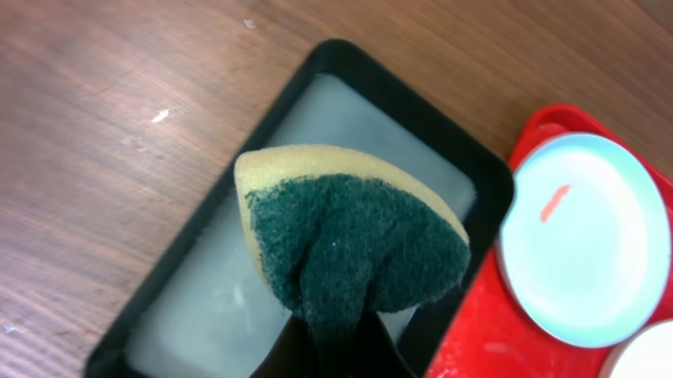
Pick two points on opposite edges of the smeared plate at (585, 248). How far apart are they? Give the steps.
Real size ≈ 19.1 cm
Edge pixels: (562, 341), (611, 141)
Size in pixels = √((611 − 562)² + (341 − 141)²) = 206 px
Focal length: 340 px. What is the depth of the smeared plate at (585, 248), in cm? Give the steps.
Distance from the camera = focal length × real size / size in pixels = 340 × 19.1 / 206 = 31.5 cm
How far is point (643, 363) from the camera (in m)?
0.32
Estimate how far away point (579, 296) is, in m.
0.31
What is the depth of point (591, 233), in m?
0.32
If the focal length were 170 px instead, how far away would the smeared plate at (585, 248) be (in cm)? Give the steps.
Distance from the camera = focal length × real size / size in pixels = 170 × 19.1 / 206 = 15.8 cm
